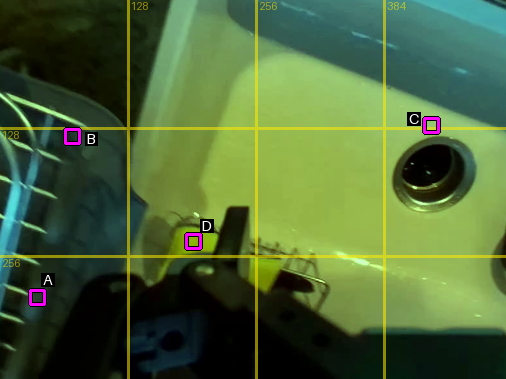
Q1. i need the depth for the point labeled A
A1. about 14.9 in

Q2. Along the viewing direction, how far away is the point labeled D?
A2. about 18.9 in

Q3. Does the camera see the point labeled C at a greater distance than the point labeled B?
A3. yes

